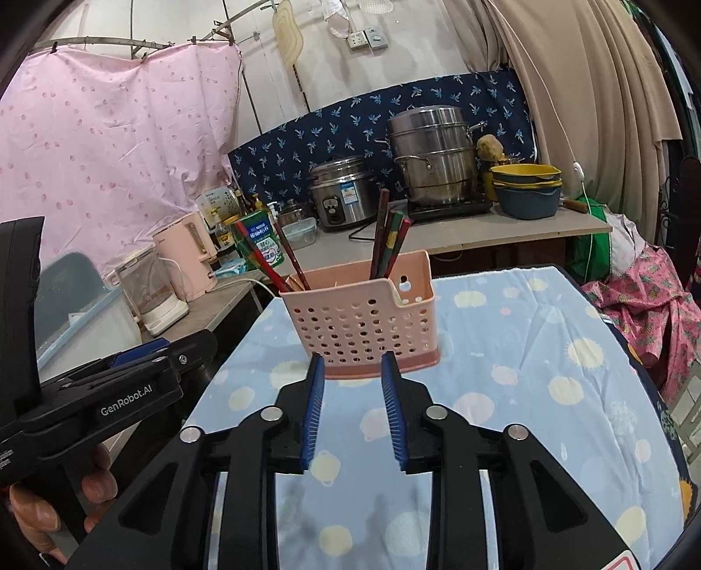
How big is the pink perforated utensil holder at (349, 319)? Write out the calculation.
Physical span ~ 17.8 cm
Edge pixels: (296, 331), (434, 307)
Span in the image = sqrt((434 - 296)**2 + (331 - 307)**2) = 140 px
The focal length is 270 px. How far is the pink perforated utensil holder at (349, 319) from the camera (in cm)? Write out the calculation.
Distance = focal length * physical span / span in the image = 270 * 17.8 / 140 = 34.3 cm
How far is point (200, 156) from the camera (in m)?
0.978
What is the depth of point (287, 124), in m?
1.055
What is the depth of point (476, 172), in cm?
76.6
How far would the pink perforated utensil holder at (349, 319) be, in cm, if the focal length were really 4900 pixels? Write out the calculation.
Distance = focal length * physical span / span in the image = 4900 * 17.8 / 140 = 623.0 cm
